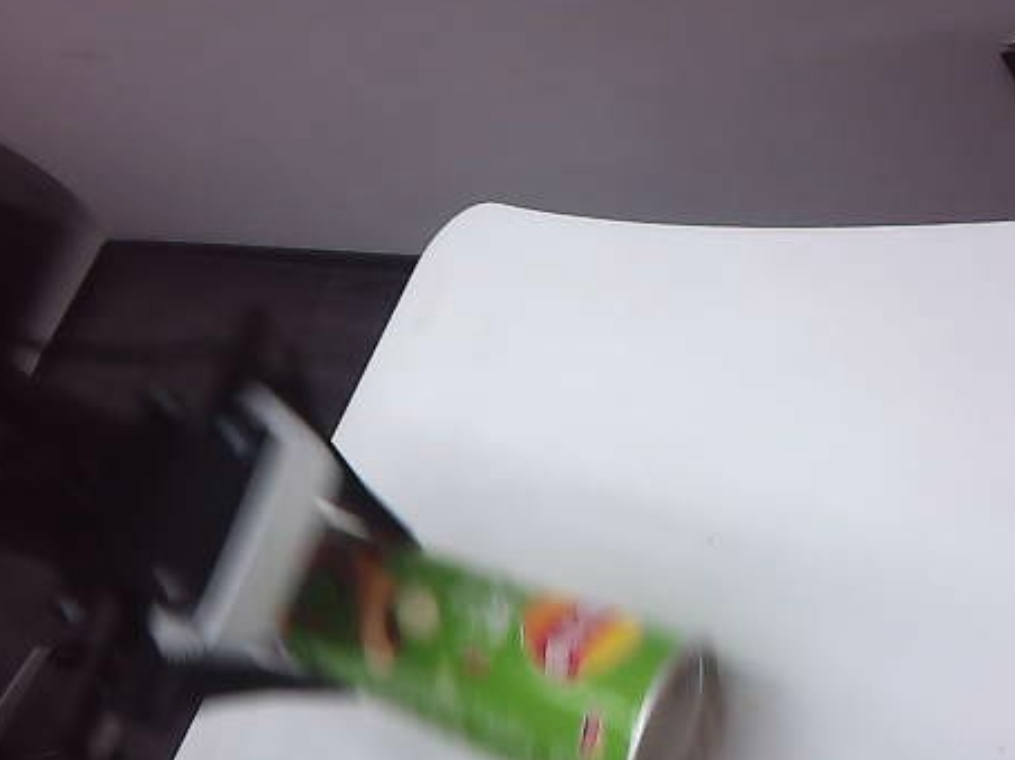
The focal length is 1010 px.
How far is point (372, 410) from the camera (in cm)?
65.2
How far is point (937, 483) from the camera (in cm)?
37.2
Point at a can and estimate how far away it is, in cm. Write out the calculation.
Location: (593, 698)
Endpoints: (467, 738), (534, 592)
Apparent size = sqrt((534 - 467)**2 + (738 - 592)**2) = 161 px
True size ~ 5.4 cm
Distance from the camera = focal length * true size / apparent size = 1010 * 5.4 / 161 = 33.9 cm
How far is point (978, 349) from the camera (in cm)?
38.3
